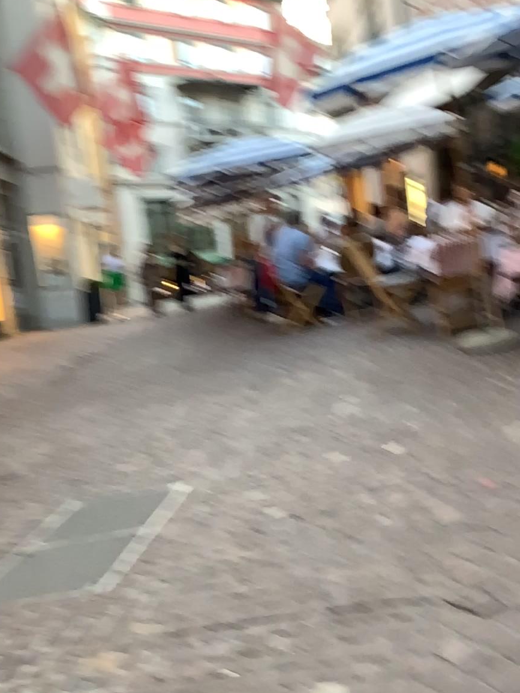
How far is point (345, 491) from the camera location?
4289 mm

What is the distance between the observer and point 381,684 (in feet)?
8.50

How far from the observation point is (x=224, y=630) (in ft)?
10.3

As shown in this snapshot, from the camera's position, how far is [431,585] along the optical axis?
3.12 metres

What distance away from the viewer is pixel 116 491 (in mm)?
5040

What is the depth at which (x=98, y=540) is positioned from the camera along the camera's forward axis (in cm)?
431

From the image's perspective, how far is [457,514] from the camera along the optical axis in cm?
373
